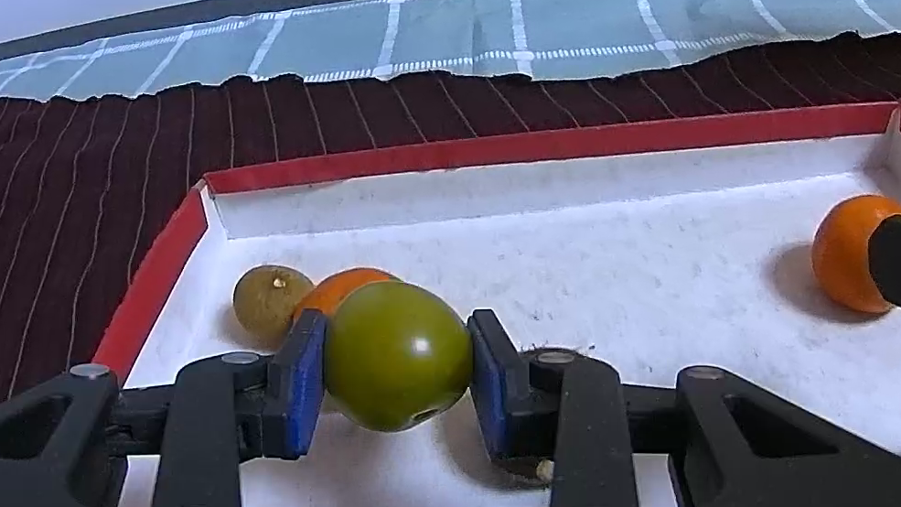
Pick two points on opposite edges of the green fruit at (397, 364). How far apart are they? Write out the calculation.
Actual size ≈ 3.2 cm
Endpoints: (397, 281), (397, 430)
Size in the image = 430 − 281 = 149 px
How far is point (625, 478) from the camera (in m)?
0.07
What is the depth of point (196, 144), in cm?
37.8
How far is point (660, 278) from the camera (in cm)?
23.6
